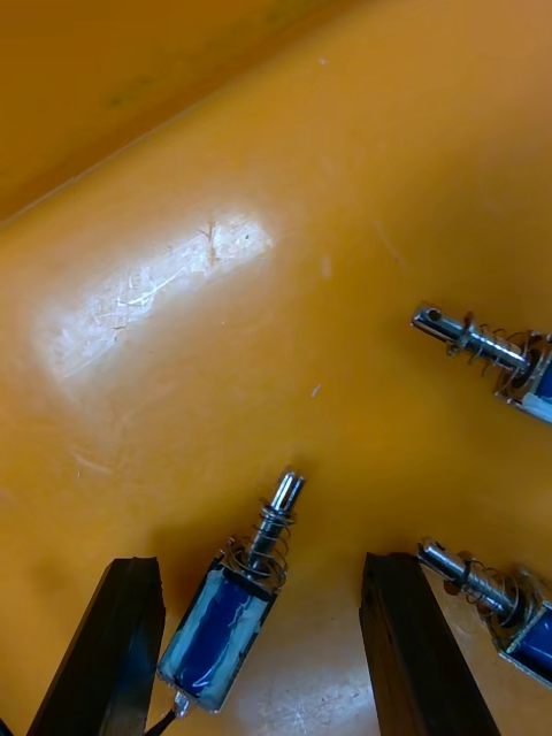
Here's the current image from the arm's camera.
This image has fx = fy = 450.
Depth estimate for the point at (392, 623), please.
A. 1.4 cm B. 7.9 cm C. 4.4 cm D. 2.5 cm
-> B
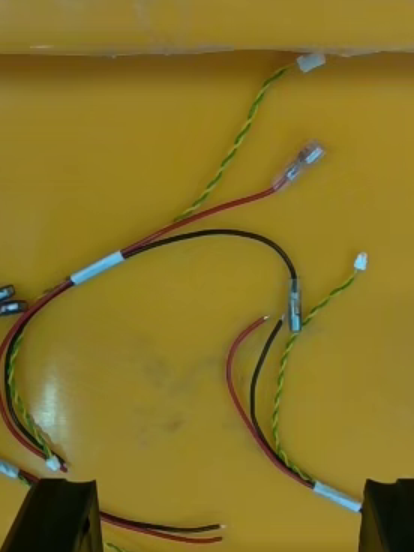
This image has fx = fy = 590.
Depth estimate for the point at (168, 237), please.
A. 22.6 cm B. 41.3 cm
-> A
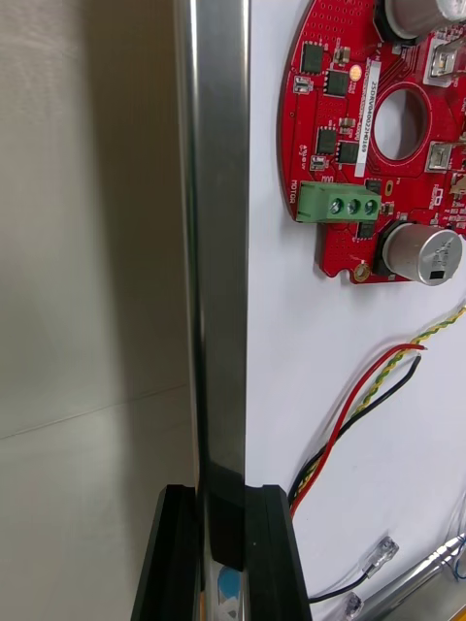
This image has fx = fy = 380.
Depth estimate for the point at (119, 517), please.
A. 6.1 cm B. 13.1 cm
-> B
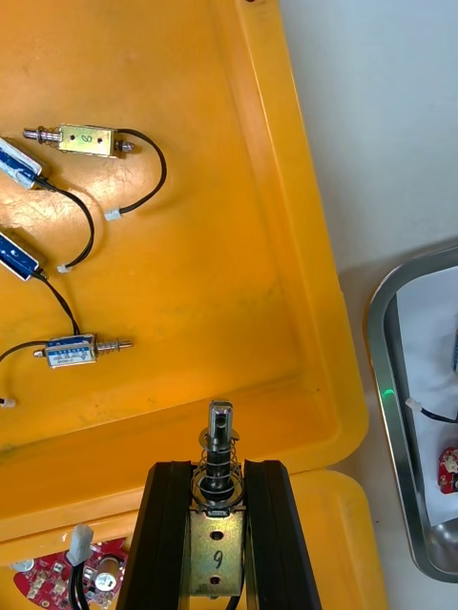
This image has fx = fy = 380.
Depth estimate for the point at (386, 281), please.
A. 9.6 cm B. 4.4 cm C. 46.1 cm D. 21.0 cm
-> D
